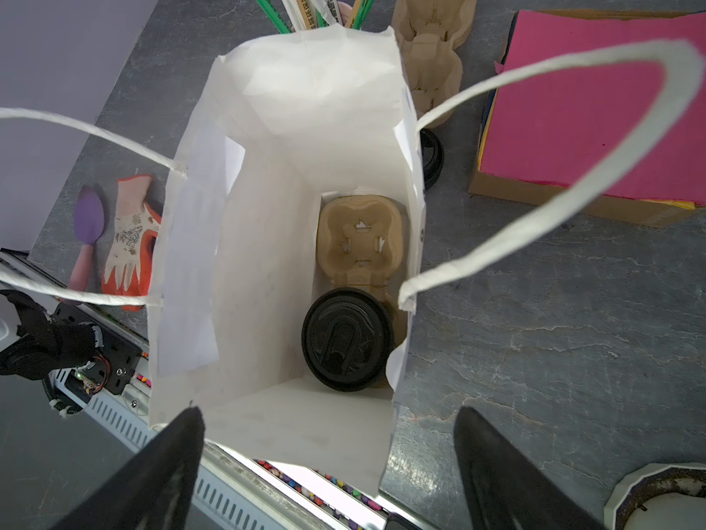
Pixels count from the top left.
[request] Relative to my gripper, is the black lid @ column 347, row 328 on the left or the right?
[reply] Right.
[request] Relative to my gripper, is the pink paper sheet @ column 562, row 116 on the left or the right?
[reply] Right.
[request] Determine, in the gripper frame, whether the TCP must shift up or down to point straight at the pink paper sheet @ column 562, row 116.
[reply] Up.
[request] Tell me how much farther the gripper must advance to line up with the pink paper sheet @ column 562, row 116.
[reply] 30.7 cm.
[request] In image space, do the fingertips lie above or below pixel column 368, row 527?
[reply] Above.
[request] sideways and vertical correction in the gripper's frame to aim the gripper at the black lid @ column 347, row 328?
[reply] 1.9 cm right; 9.1 cm down.
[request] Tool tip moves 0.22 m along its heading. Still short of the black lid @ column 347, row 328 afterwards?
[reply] No.
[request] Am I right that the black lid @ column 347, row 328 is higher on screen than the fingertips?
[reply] Yes.
